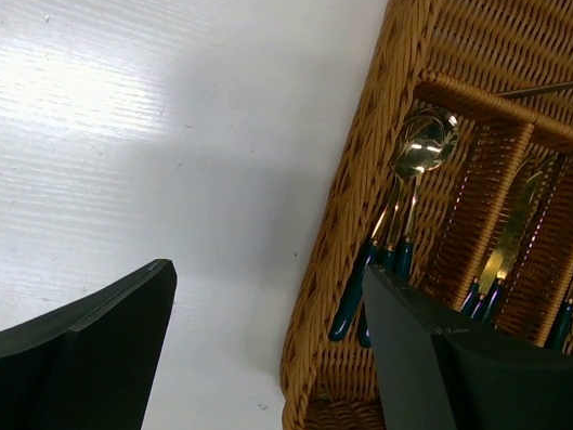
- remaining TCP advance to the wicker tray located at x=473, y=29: 22 centimeters
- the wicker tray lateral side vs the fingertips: right
